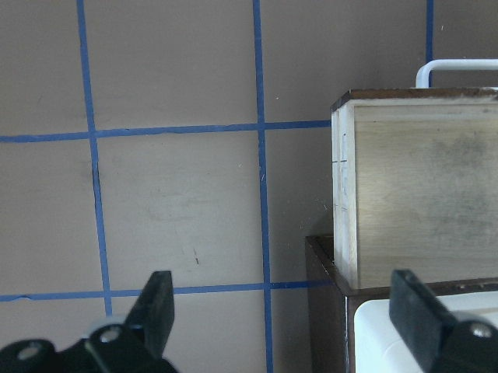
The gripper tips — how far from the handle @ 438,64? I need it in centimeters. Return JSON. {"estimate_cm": 31}
